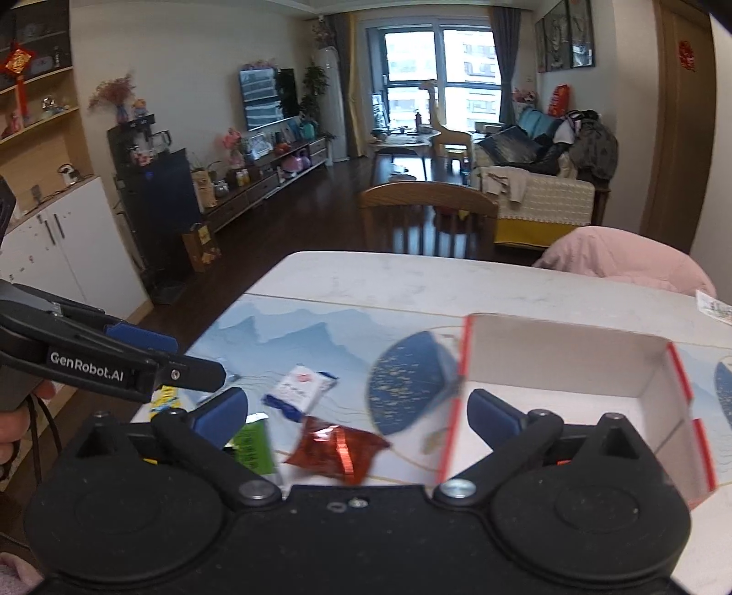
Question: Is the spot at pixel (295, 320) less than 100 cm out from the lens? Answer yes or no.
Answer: Yes.

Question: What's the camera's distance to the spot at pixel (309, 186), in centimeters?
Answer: Depth: 366.6 cm.

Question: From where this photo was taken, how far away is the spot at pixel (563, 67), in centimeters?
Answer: It's 202.0 cm away.

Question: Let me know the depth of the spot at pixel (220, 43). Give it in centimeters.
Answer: Roughly 229.6 cm from the viewpoint.

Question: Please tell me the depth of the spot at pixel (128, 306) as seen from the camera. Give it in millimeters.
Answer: Close to 1788 mm.

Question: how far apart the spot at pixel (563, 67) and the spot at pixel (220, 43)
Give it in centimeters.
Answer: 316.6 cm or so.

